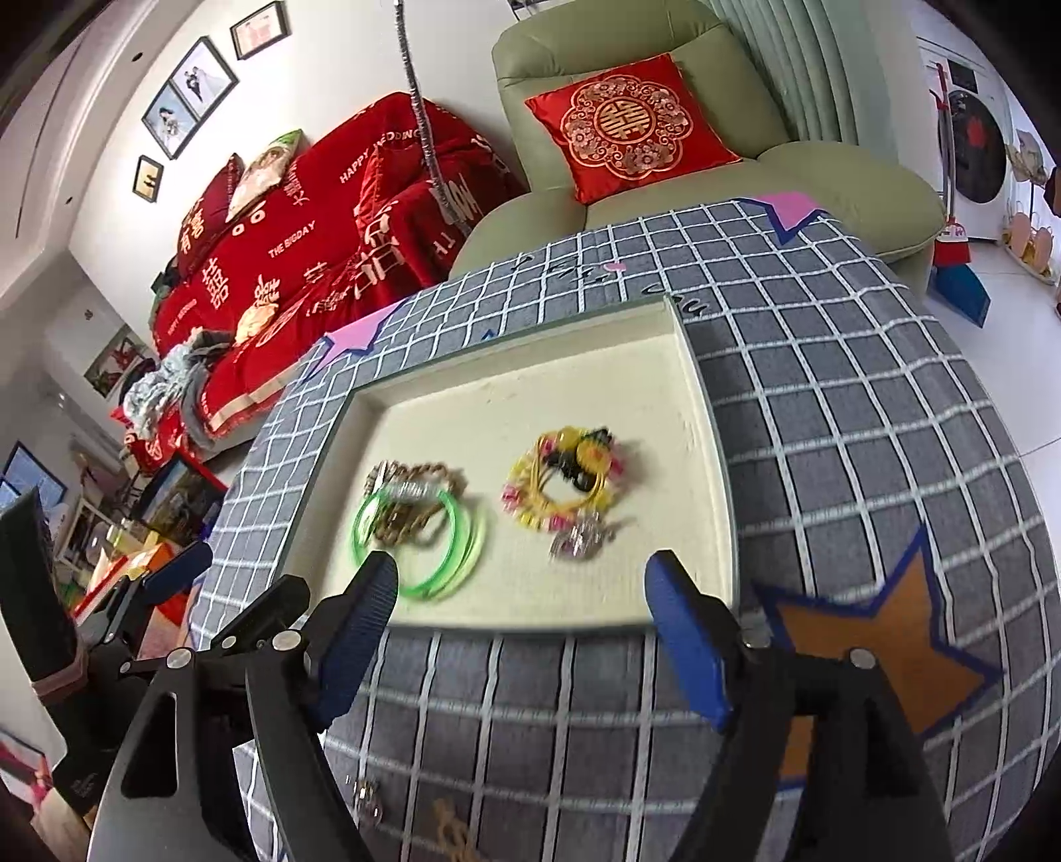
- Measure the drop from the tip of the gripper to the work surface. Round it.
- The tips are 0.08 m up.
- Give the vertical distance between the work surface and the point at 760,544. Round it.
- Its height is 0.00 m.
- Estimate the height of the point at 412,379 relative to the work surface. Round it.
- Its height is 0.02 m.
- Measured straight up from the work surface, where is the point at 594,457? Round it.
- Its height is 0.03 m.
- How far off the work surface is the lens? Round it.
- It's 0.19 m up.
